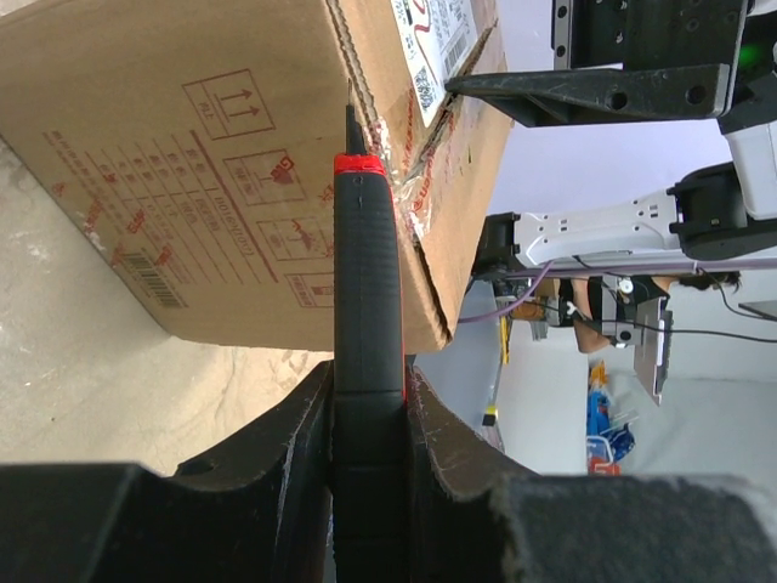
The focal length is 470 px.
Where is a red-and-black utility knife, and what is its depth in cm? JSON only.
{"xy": [368, 476], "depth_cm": 10.5}
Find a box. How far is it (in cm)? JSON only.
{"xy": [179, 124], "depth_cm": 18.2}
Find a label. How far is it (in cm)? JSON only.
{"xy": [438, 33], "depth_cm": 22.5}
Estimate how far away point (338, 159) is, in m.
0.124
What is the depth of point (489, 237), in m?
0.668
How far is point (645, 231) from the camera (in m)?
0.552
